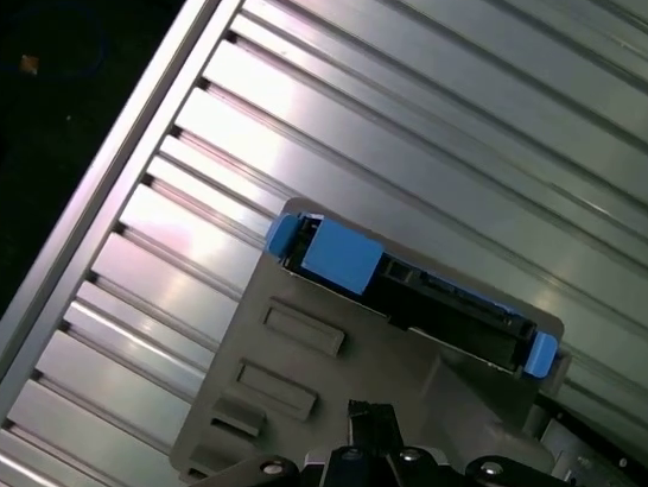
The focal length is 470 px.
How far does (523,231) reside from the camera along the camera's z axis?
1.093 feet

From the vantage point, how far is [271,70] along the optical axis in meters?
0.338

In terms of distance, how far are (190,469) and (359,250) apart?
0.728ft

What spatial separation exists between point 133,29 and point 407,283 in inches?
47.44

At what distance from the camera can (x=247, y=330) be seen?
0.328m

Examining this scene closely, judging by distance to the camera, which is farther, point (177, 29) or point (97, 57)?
point (97, 57)

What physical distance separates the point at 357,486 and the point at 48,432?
32.6cm

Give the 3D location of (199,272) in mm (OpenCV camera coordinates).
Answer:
(-88, 21, 338)

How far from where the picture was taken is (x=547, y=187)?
1.093 feet

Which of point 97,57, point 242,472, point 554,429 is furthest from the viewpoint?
point 97,57

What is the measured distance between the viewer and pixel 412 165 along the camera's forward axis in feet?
1.100

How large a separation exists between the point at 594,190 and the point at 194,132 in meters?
0.294

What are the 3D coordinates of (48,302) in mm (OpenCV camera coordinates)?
(-195, 42, 339)

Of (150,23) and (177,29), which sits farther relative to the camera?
(150,23)

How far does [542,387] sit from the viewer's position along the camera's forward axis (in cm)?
29.6

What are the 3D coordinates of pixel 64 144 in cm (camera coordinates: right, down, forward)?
(-62.1, -23.8, 113.9)

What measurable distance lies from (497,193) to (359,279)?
20.0 centimetres

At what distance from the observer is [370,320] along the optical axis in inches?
12.86

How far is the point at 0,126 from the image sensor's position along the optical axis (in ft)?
3.751

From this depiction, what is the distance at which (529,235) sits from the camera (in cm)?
33.3

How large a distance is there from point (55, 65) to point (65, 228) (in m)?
1.019

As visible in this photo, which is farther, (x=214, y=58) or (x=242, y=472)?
(x=214, y=58)

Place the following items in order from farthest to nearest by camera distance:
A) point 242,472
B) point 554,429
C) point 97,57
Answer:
point 97,57 → point 554,429 → point 242,472
